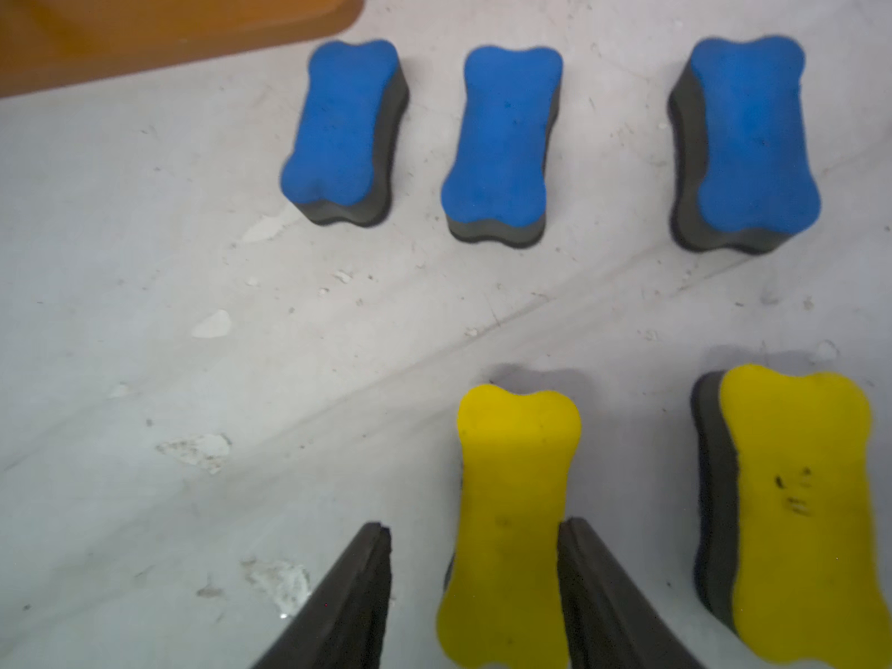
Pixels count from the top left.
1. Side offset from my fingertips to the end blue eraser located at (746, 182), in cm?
8.7 cm to the right
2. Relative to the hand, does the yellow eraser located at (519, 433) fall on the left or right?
Right
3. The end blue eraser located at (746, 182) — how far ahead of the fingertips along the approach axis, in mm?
65 mm
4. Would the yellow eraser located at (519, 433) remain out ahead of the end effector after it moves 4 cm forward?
No
